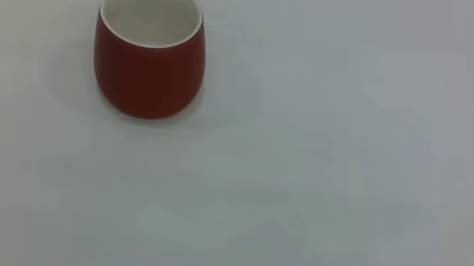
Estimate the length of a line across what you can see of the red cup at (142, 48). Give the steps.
Physical span ≈ 8.4 cm
Endpoints: (95, 48), (204, 48)
Span in pixels = 204 - 95 = 109 px
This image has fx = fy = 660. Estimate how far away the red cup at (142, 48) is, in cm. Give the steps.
Distance = focal length · physical span / span in pixels = 660 · 8.4 / 109 = 50.9 cm
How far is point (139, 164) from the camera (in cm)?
51.6
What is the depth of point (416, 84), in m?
0.586
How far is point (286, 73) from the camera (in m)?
0.578
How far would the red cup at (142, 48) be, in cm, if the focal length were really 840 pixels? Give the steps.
Distance = focal length · physical span / span in pixels = 840 · 8.4 / 109 = 64.7 cm
